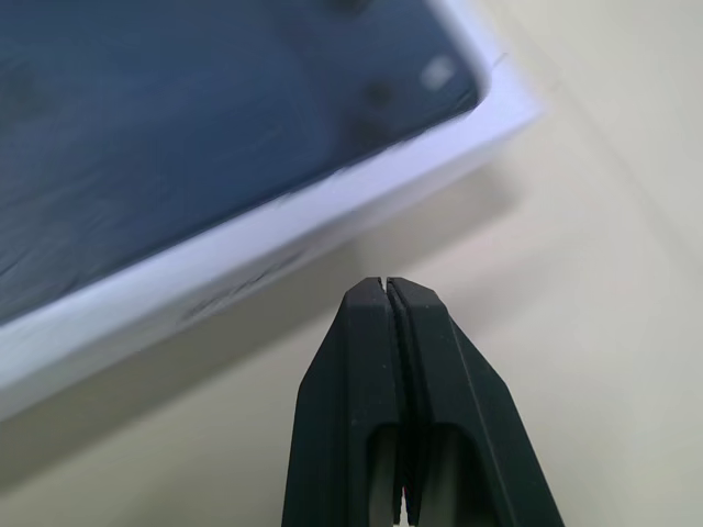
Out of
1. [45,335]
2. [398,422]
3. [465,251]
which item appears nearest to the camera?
[398,422]

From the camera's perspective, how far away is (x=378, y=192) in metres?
0.10

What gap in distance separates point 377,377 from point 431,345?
0.01 metres

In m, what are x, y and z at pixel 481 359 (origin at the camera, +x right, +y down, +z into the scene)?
(0.023, 0.016, 0.072)

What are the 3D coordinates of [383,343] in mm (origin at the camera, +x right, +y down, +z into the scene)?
(6, 13, 70)

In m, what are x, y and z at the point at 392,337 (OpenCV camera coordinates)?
(0.008, 0.013, 0.075)

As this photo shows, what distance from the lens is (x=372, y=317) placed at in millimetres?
74

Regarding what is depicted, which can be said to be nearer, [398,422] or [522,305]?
[398,422]

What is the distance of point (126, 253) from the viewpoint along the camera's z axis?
8.8cm

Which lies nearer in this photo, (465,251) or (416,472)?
(416,472)

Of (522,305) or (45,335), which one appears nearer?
(45,335)

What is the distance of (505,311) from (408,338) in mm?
80

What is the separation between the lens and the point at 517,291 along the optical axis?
0.14 meters

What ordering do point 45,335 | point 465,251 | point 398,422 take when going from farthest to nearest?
point 465,251
point 45,335
point 398,422

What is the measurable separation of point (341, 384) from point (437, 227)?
0.283ft

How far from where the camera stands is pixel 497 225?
0.15 m

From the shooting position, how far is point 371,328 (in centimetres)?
7.2

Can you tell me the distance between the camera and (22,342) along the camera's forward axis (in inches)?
3.20

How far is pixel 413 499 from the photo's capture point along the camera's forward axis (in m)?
0.07

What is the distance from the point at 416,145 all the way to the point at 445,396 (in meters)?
0.07

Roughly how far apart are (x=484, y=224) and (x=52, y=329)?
12.7cm

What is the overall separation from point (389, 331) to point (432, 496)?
0.086ft

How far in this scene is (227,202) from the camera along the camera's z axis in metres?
0.09
